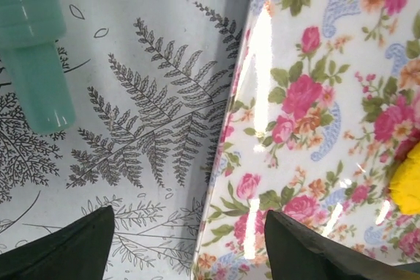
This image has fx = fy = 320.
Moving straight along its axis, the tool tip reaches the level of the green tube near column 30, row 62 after 2 centimeters.
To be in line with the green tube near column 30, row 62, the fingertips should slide 6 centimeters to the left.
